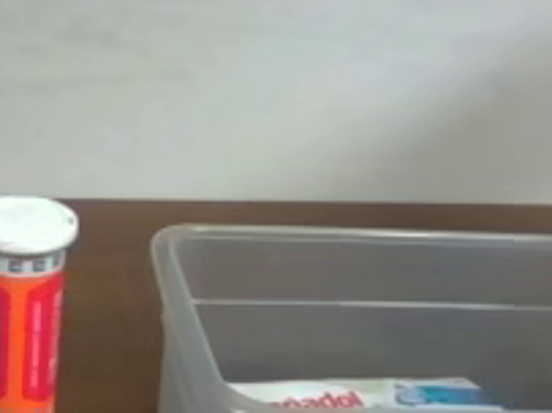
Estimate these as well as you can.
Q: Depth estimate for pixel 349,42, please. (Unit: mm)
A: 659 mm
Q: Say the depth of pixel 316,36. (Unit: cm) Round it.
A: 65 cm
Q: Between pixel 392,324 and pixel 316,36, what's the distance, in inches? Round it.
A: 12 in
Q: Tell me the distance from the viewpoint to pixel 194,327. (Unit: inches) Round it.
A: 12 in
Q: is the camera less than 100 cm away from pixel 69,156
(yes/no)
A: Yes
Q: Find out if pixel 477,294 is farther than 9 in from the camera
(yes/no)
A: Yes
